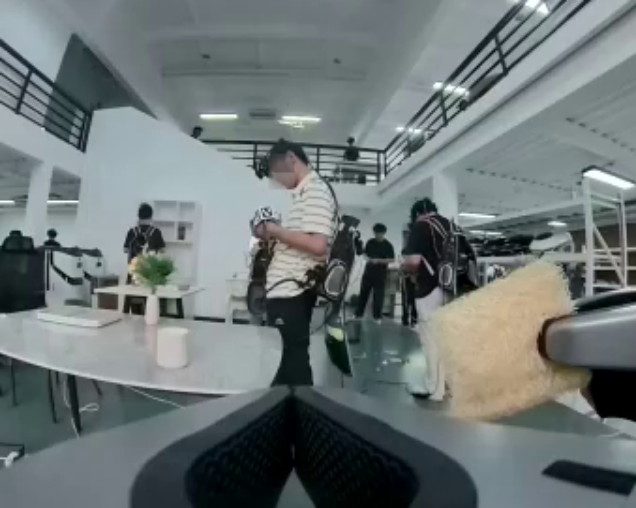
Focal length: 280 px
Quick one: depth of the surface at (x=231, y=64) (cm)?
Roughly 530.3 cm from the viewpoint.
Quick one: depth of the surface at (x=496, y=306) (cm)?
Roughly 15.6 cm from the viewpoint.
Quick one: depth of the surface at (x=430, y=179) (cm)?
Roughly 416.1 cm from the viewpoint.
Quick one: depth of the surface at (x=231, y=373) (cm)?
Roughly 66.4 cm from the viewpoint.
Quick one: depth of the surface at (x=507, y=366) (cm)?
Roughly 14.0 cm from the viewpoint.
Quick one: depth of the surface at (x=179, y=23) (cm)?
Roughly 405.4 cm from the viewpoint.
